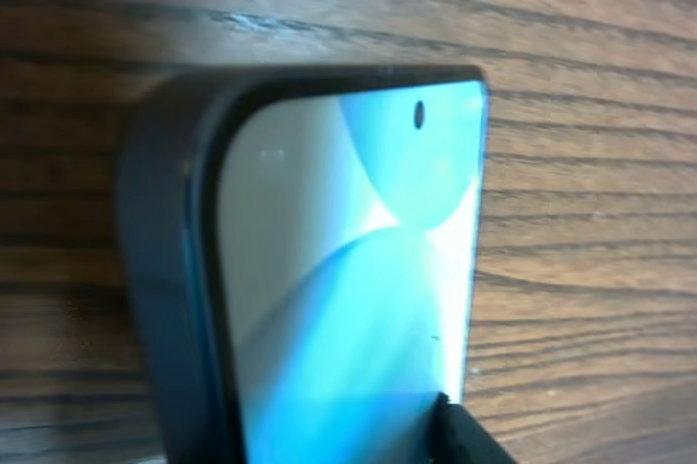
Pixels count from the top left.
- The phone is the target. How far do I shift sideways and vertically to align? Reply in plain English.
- Before approaching the phone, the arm must first move 0.008m to the left and 0.055m up.
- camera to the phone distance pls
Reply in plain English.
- As far as I can tell, the phone is 0.060m from the camera.
